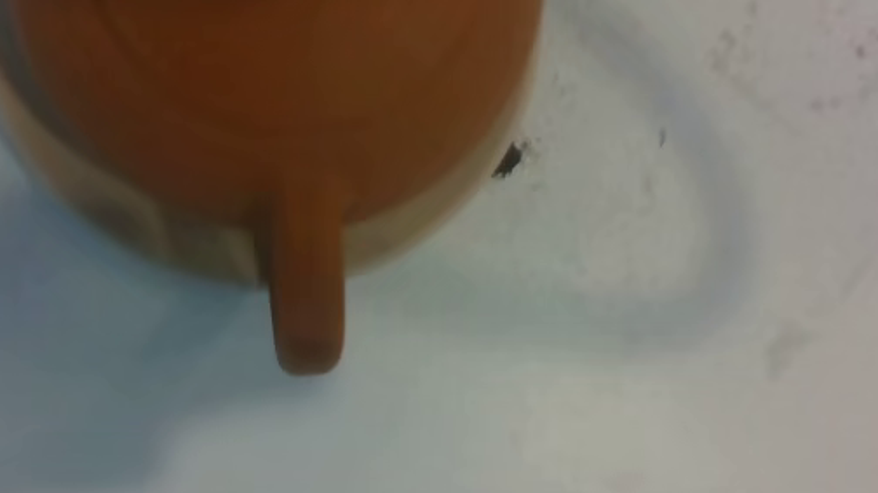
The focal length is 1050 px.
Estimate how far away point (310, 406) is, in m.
0.222
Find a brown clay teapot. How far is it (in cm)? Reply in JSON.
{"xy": [279, 44], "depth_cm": 15.3}
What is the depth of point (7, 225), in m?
0.209
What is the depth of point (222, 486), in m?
0.219
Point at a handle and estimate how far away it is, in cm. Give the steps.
Position in the image: (305, 232)
Edge pixels: (306, 180), (306, 373)
Apparent size = 373 - 180 = 193 px
True size ≈ 3.2 cm
Distance = focal length · true size / apparent size = 1050 · 3.2 / 193 = 17.4 cm
